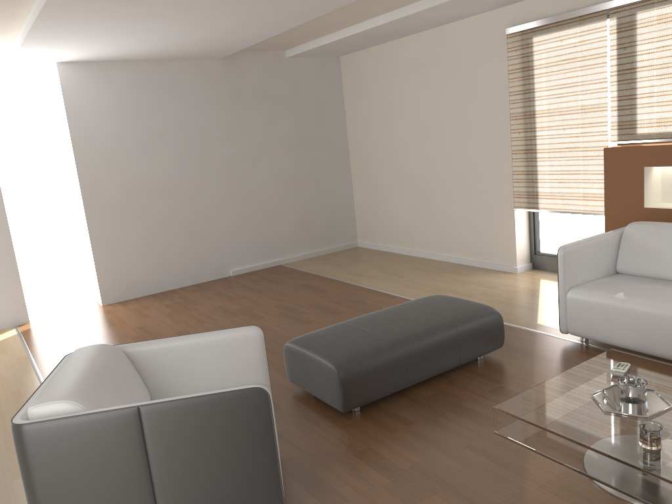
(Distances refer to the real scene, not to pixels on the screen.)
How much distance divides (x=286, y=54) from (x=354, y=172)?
172cm

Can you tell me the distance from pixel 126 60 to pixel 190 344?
14.4 ft

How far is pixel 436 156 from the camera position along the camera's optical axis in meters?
6.43

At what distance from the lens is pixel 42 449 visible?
6.66ft

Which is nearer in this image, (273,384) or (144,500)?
(144,500)

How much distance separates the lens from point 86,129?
5950 millimetres

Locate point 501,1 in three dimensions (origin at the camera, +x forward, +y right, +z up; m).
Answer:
(5.08, 1.45, 2.18)

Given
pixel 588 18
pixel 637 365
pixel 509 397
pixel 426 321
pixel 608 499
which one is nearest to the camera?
pixel 608 499

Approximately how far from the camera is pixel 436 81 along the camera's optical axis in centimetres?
621

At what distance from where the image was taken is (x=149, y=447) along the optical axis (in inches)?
82.3

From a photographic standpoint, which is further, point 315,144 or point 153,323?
point 315,144

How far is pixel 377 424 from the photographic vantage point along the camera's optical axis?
10.1ft

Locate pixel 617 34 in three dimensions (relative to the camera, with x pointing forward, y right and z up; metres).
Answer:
(4.50, 2.17, 1.68)

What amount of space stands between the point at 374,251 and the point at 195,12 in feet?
13.1

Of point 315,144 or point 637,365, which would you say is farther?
point 315,144

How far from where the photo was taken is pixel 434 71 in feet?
20.3

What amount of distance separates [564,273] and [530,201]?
5.89ft

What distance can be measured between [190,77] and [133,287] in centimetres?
241

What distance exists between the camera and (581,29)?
15.5 feet

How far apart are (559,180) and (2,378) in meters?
4.83

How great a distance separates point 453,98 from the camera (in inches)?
238

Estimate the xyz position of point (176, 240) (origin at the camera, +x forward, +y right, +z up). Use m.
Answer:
(6.60, -1.80, 0.13)

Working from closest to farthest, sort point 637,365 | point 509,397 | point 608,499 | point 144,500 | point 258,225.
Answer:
point 144,500, point 608,499, point 637,365, point 509,397, point 258,225
